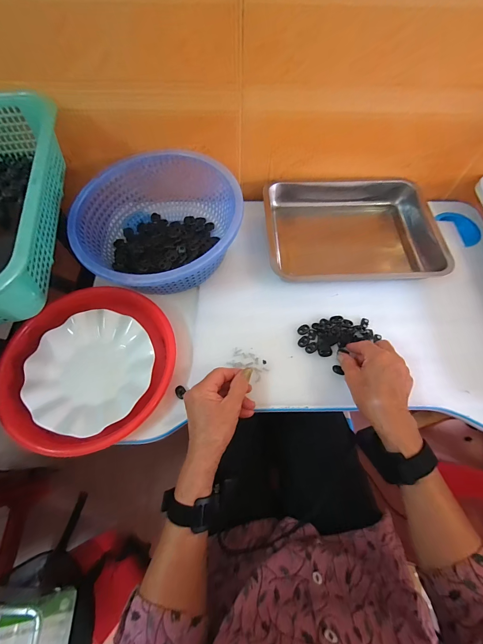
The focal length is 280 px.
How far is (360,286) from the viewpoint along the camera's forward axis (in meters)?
0.487

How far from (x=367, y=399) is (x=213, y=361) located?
0.740 ft

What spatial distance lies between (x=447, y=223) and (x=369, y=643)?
679 mm

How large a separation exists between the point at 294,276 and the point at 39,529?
42.81 inches

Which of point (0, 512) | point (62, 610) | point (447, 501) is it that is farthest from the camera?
point (0, 512)

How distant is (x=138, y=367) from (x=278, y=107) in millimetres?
478

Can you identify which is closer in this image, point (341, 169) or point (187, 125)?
point (187, 125)

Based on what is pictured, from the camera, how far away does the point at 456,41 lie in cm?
39.6

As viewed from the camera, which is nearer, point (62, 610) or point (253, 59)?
point (253, 59)

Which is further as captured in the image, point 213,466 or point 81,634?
point 81,634

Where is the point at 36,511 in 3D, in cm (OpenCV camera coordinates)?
(-63.9, 59.1, 86.2)

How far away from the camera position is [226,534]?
0.422 metres

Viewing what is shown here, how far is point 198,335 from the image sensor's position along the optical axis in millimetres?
463

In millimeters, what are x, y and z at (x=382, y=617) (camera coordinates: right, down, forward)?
(155, 324, 304)

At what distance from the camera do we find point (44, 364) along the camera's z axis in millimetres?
423

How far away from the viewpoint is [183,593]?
29.9cm

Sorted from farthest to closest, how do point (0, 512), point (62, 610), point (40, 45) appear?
1. point (0, 512)
2. point (62, 610)
3. point (40, 45)

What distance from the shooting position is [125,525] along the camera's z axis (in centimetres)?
101.9

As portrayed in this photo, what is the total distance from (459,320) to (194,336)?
17.80 inches

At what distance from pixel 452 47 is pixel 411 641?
73.7cm

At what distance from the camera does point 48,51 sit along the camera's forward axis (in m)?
0.398

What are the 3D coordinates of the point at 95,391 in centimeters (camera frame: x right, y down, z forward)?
(-22.2, 10.5, 41.8)

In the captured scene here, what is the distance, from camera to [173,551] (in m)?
0.310
